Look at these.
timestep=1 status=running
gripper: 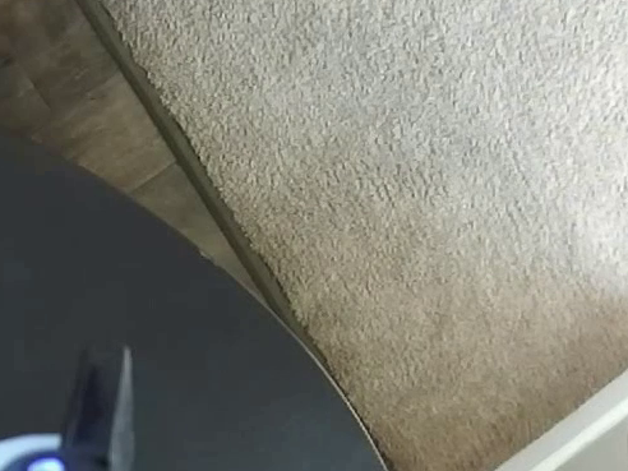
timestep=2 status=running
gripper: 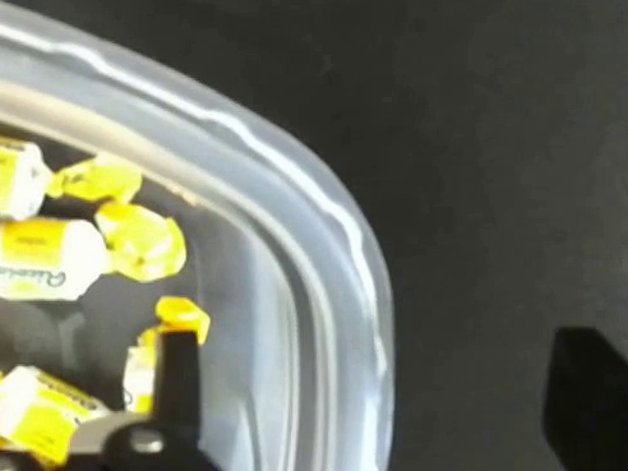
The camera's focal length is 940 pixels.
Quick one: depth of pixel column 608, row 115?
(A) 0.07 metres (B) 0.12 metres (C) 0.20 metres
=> (C) 0.20 metres
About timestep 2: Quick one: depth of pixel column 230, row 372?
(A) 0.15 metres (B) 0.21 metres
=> (B) 0.21 metres
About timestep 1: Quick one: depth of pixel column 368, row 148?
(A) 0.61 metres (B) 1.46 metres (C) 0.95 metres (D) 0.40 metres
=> (B) 1.46 metres
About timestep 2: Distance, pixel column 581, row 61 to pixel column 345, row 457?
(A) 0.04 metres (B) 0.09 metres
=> (B) 0.09 metres
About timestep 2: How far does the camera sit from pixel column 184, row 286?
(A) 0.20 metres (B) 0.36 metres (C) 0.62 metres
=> (A) 0.20 metres
